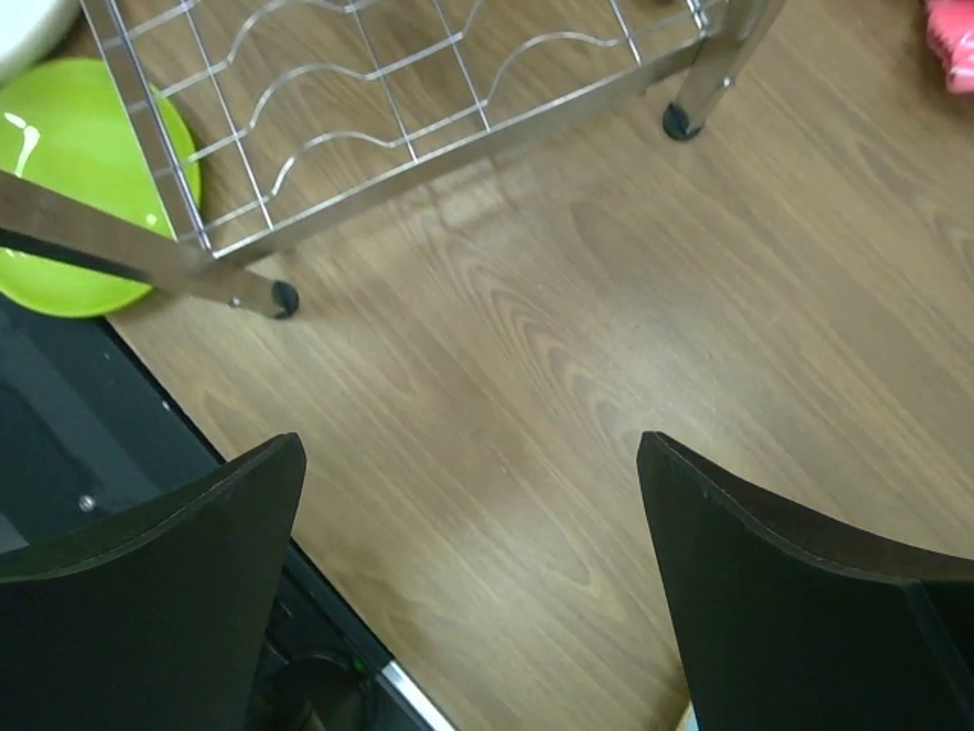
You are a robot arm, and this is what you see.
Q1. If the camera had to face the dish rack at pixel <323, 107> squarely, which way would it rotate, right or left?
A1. Left

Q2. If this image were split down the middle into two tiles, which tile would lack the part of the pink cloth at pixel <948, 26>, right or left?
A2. Left

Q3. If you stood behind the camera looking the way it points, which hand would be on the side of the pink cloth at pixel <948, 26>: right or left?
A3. Right

